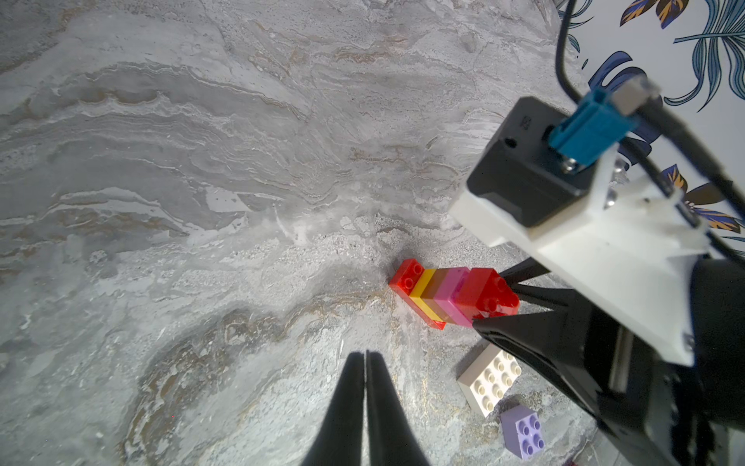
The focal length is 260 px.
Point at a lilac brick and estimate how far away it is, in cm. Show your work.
Location: (521, 424)
Opposite edges: (503, 436), (540, 428)
Apparent span = √((540 - 503)² + (436 - 428)²) = 38 px
Actual span ≈ 3.7 cm
Depth = focal length · actual span / apparent span = 260 · 3.7 / 38 = 25.3 cm
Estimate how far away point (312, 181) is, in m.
0.252
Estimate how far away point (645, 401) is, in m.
0.111
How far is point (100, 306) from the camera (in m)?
0.178
